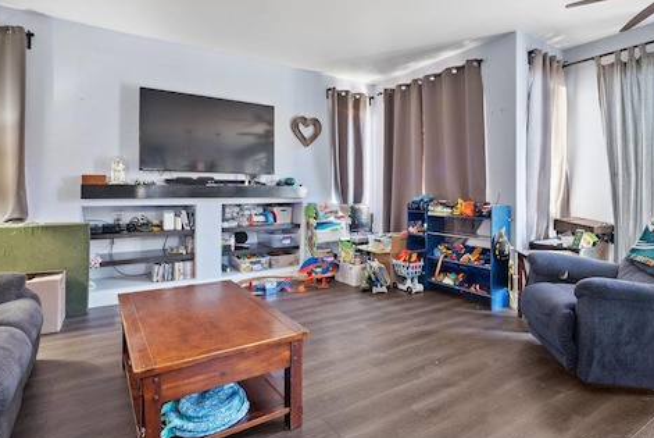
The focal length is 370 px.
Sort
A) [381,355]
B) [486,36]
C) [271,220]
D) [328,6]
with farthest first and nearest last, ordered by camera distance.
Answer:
[271,220] > [486,36] > [328,6] > [381,355]

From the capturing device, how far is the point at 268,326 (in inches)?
69.0

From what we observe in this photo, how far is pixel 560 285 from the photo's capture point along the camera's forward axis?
8.06ft

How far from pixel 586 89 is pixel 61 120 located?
5096mm

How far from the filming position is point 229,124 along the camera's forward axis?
13.4ft

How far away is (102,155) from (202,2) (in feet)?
5.67

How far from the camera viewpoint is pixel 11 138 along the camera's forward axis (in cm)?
311

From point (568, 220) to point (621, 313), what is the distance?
2.13m

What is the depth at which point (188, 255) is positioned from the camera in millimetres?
3863

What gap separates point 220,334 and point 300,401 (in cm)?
46

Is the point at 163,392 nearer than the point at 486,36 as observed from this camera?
Yes

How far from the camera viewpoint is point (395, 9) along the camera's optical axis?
9.79 feet

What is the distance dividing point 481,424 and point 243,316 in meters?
1.20

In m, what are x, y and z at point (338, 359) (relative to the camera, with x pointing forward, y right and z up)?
(2.36, 0.07, -0.86)

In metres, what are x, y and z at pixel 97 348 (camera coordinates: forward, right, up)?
(2.55, -1.50, -0.84)

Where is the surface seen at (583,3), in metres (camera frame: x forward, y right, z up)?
(2.25, 1.64, 1.37)

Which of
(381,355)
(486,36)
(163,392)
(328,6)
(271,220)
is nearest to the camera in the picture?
(163,392)

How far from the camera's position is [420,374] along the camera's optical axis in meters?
2.17

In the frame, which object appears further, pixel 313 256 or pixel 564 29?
pixel 313 256

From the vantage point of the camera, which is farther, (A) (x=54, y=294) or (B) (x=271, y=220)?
(B) (x=271, y=220)

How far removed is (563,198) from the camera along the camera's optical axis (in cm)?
387

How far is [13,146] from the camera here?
3111mm

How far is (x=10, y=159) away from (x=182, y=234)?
150 centimetres
